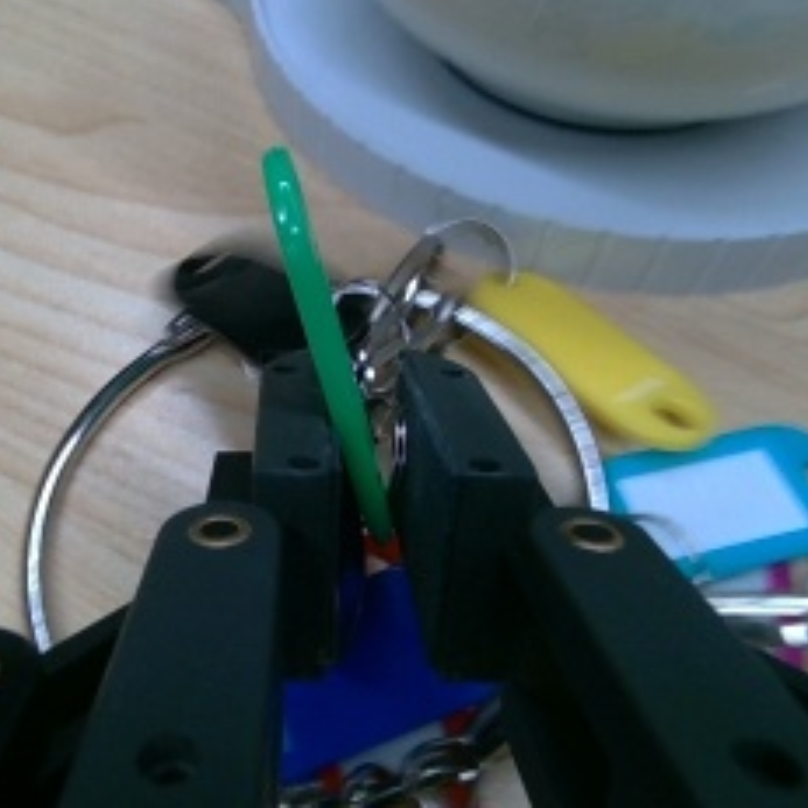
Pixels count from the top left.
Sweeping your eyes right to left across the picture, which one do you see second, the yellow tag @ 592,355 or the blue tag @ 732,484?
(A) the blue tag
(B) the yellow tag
B
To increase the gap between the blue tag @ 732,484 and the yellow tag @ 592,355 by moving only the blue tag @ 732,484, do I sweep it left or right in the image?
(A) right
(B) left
A
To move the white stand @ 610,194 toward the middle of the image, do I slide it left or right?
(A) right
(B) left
B
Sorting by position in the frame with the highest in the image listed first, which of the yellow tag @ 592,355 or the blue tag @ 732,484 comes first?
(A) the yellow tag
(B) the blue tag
A
